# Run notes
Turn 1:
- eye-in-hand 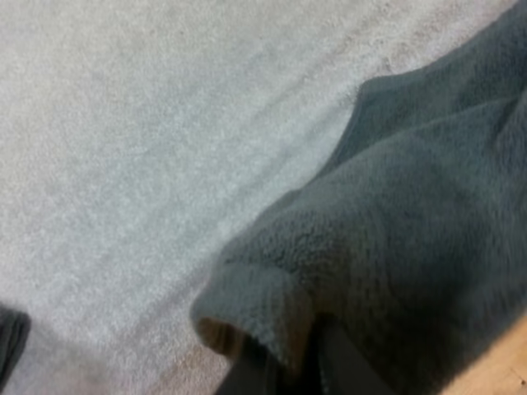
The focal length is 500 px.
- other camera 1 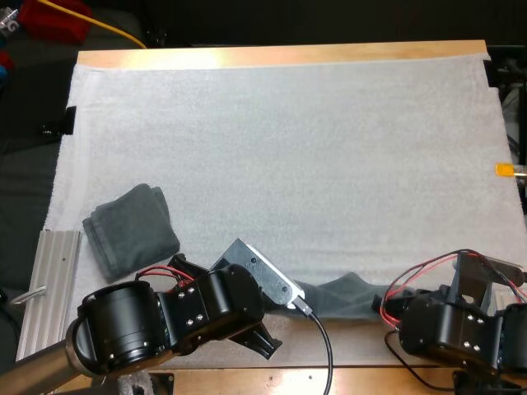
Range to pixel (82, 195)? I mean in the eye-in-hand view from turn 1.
17.0 in
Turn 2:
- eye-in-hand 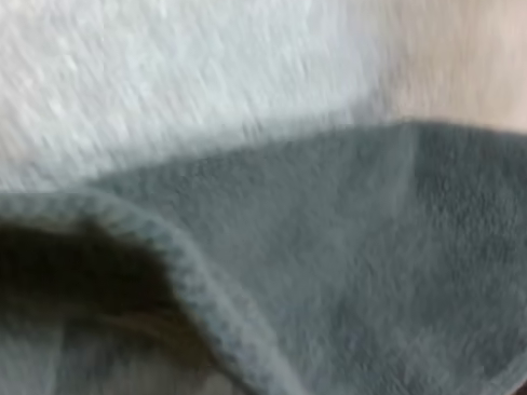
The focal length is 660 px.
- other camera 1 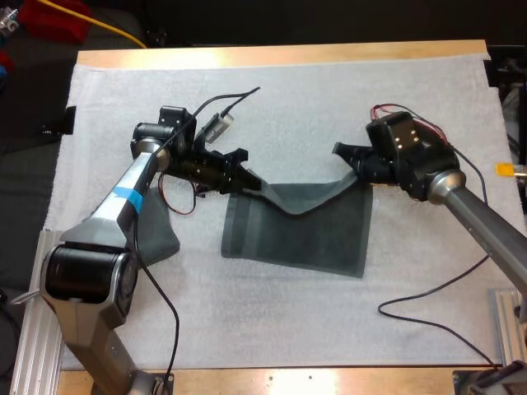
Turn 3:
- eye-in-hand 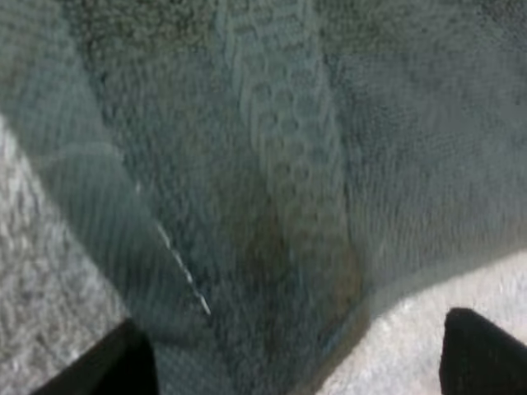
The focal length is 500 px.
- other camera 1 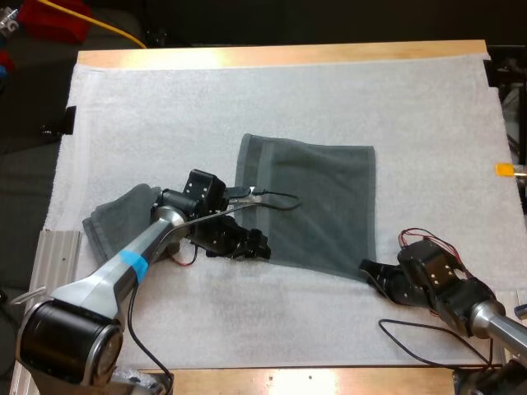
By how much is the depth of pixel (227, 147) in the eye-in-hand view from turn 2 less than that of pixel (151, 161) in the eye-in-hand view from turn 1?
11.3 in
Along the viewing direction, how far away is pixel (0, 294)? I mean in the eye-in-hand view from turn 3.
3.8 in
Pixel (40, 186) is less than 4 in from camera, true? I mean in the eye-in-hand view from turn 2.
nope
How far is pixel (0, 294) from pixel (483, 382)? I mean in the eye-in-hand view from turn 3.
3.5 in
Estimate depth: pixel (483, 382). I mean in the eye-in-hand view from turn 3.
3.2 in
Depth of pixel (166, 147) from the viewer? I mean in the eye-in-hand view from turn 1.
17.0 in
